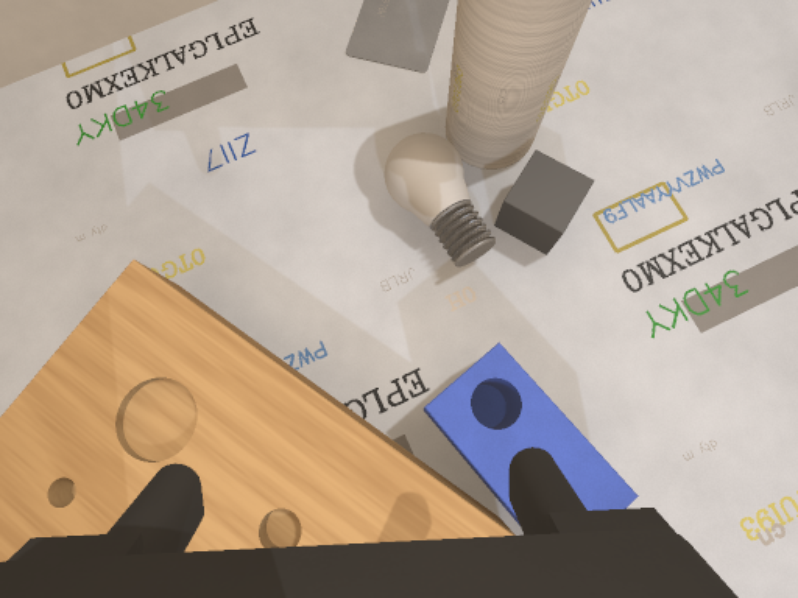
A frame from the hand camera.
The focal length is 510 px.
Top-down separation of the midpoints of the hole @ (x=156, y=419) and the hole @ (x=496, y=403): 0.150 m
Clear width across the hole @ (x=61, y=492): 0.012 m
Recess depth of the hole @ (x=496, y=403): 0.040 m
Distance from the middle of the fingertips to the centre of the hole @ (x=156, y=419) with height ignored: 0.100 m
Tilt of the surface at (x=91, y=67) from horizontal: 0 degrees
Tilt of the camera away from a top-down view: 14 degrees
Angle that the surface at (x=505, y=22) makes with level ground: 90 degrees
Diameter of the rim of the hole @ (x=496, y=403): 0.022 m
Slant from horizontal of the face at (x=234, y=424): 0 degrees
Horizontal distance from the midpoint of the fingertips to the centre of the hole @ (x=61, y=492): 0.137 m
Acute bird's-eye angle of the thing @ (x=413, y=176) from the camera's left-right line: 60 degrees
